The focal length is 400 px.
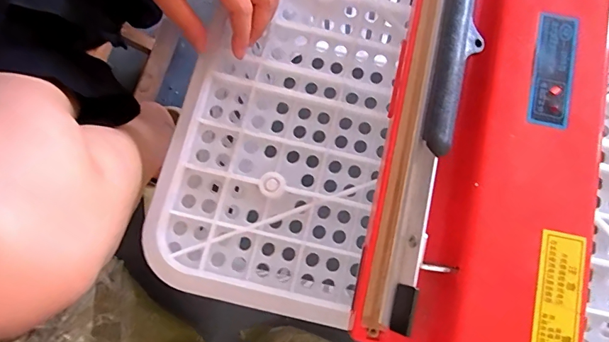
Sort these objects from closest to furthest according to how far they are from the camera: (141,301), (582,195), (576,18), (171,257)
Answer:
(582,195) → (576,18) → (171,257) → (141,301)

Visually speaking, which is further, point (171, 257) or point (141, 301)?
point (141, 301)

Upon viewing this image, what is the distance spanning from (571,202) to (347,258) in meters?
0.180

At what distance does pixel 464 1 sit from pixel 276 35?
18.8cm

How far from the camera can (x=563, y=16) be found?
0.291 m

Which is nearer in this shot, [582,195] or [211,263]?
[582,195]

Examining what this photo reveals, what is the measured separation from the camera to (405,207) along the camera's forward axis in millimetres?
273

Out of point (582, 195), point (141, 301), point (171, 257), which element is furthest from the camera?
point (141, 301)

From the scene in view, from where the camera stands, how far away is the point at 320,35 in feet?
1.331

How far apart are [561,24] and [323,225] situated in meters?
0.248

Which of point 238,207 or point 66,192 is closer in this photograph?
point 66,192

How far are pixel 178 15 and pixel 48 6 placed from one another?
0.107m

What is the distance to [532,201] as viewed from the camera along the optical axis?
0.868 ft

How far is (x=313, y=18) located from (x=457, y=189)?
0.239 metres

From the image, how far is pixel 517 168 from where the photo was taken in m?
0.269

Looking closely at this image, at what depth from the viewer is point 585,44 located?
0.950 ft

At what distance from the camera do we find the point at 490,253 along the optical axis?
0.839 ft

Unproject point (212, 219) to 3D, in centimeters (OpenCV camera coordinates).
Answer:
(-8.0, 4.4, 36.3)

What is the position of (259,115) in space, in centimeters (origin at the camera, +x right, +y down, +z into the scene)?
(-4.2, -5.2, 39.1)

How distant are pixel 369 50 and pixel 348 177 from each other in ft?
0.431

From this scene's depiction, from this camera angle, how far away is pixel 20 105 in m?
0.301

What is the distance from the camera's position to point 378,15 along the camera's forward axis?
0.407 m

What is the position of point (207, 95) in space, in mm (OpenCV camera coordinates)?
(-89, -70, 391)
